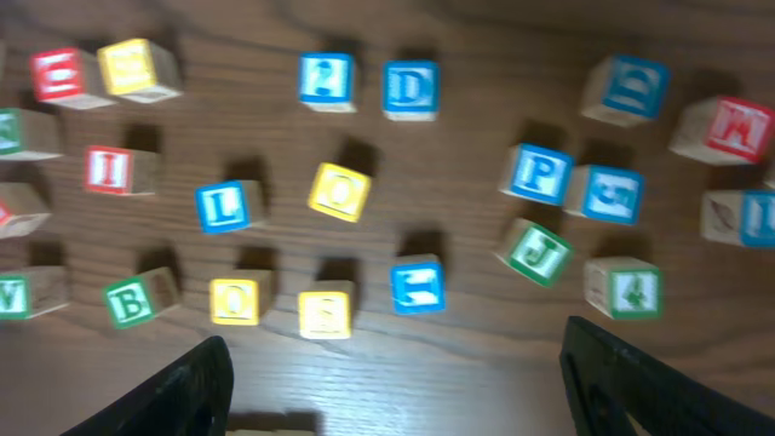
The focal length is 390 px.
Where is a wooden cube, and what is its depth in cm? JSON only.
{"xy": [623, 280], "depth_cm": 23.1}
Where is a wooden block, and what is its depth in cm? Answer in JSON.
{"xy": [33, 286], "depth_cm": 26.9}
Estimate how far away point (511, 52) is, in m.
0.26
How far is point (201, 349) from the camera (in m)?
0.09
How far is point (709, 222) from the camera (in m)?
0.25
